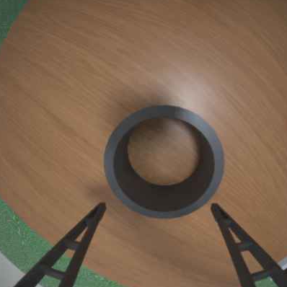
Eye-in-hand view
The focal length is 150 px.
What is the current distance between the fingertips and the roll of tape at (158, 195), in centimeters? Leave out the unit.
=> 3.0
